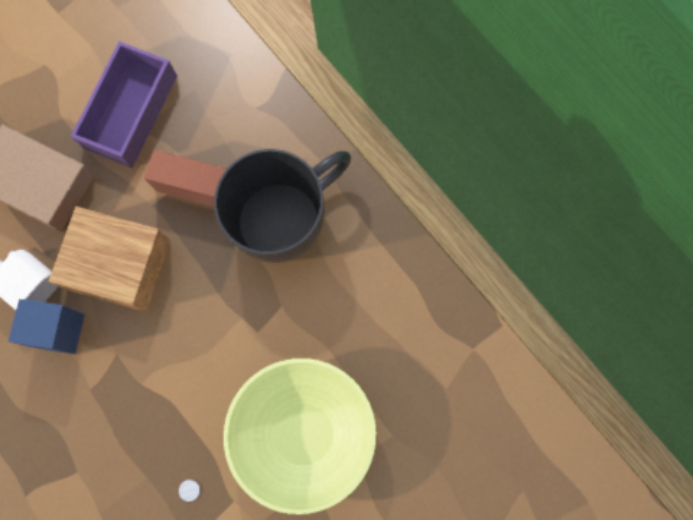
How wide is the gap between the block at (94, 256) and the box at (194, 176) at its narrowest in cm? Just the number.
4.3
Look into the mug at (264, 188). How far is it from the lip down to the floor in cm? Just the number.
7.7
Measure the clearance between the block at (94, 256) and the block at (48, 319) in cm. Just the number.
1.8
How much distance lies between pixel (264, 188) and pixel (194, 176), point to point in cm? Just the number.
7.4
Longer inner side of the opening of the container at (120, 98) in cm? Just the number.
10.0
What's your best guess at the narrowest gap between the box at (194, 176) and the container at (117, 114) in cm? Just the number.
2.8
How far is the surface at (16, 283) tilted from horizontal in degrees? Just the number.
0
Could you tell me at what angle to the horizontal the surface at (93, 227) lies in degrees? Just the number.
0
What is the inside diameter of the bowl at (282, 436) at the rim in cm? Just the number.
12.9
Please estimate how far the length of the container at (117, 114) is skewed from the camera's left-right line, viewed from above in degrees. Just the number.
67
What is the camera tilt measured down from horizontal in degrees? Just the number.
78
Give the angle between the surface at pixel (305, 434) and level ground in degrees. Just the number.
0
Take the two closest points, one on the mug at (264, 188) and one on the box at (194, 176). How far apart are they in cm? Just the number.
0.5
